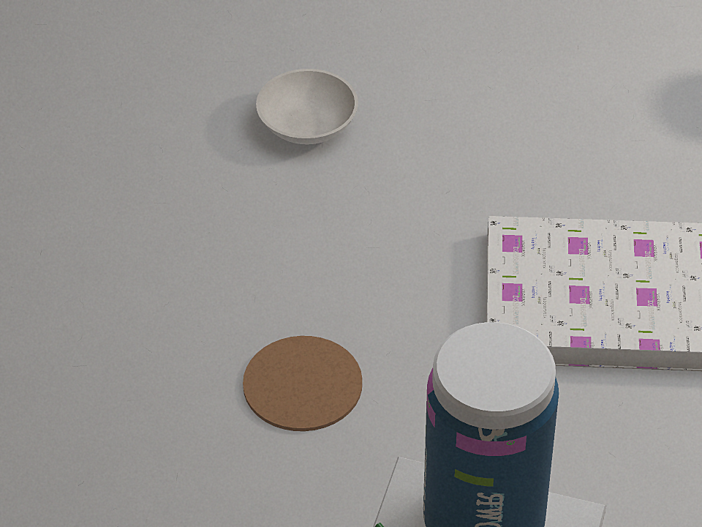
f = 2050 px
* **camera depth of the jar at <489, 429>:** 1.1 m
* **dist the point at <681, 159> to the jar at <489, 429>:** 0.7 m
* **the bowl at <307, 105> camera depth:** 1.8 m
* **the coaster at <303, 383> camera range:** 1.6 m
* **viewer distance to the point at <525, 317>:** 1.6 m
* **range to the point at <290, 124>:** 1.8 m
